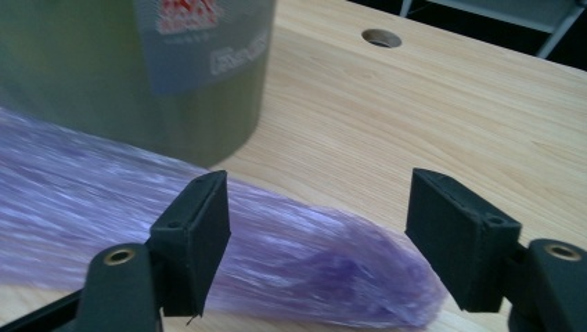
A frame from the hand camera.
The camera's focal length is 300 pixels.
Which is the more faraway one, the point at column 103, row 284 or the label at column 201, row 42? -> the label at column 201, row 42
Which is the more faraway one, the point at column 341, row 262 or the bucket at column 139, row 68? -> the point at column 341, row 262
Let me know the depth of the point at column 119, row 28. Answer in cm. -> 11.4 centimeters
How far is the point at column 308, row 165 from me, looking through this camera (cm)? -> 21.5 centimeters
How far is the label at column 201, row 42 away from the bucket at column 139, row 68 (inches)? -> 1.1 inches
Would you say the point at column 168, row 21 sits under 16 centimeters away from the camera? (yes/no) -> yes
